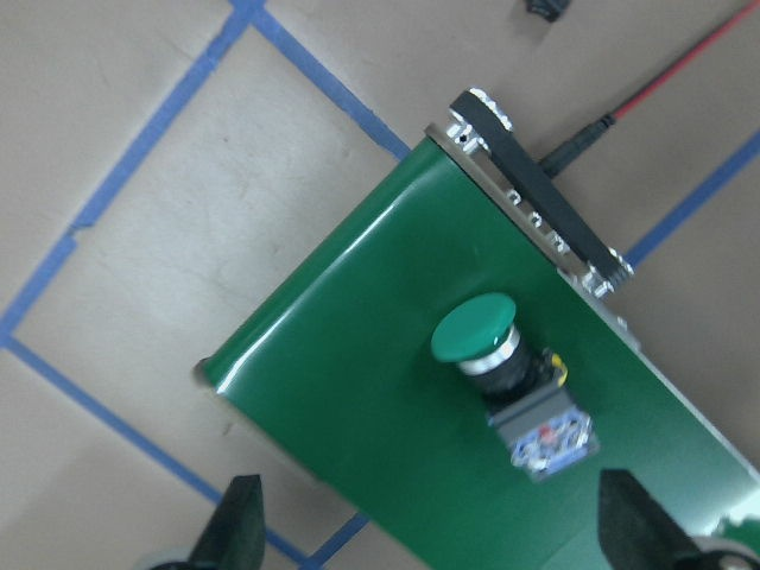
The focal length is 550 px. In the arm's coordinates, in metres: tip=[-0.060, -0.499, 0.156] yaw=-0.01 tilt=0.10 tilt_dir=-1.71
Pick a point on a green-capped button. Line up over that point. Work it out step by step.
Green-capped button: pixel (476, 327)
Going straight down, the gripper lands at: (414, 371)
Error right in the picture: about 0.026 m
Error up in the picture: about 0.023 m
Picture right, in the arm's axes = (cos(yaw), sin(yaw)) = (cos(-0.01), sin(-0.01)) = (1.000, -0.010)
Picture up, in the arm's axes = (-sin(yaw), cos(yaw)) = (0.010, 1.000)
Move = error right * picture right + error up * picture up = 0.026 * (1.000, -0.010) + 0.023 * (0.010, 1.000) = (0.026, 0.023) m
Goal = tip + move = (-0.060, -0.499) + (0.026, 0.023) = (-0.034, -0.476) m
Distance to move = sqrt(0.026^2 + 0.023^2) = 0.035 m
Lined up before the move (within 0.02 m)? 0.035 >= 0.02, so no
